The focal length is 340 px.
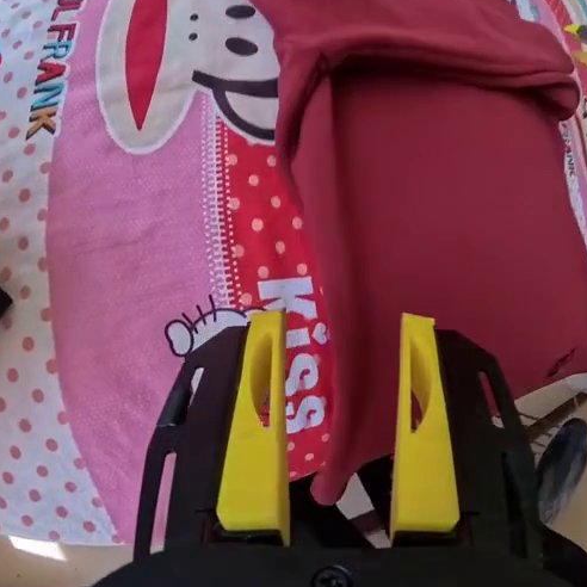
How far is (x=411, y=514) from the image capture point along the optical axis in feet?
0.185

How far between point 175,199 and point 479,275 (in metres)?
0.296

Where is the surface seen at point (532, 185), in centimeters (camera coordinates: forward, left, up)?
(36.8, -31.7, 15.5)

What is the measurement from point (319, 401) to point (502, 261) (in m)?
0.263

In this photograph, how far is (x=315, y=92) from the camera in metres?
0.239

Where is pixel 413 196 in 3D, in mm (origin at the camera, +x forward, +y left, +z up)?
(293, -109, 92)

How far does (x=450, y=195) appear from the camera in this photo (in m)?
0.310

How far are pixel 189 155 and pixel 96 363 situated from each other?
16.2 cm

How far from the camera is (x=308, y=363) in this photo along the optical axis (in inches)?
10.09

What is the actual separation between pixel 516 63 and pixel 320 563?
1.725 feet

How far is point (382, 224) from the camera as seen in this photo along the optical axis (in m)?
0.277

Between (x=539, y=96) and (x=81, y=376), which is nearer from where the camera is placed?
(x=81, y=376)

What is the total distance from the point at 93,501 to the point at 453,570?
0.867 feet

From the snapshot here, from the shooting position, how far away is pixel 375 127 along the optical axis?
28.5 centimetres

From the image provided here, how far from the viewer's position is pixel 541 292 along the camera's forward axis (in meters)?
0.362

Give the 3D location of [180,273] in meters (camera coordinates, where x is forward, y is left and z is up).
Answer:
(0.232, 0.079, 0.014)

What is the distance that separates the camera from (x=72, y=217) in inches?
8.36

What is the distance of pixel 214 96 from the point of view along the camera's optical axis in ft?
0.816

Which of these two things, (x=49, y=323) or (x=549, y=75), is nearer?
(x=49, y=323)

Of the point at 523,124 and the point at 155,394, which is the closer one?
the point at 155,394

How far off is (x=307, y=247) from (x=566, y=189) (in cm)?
47.0
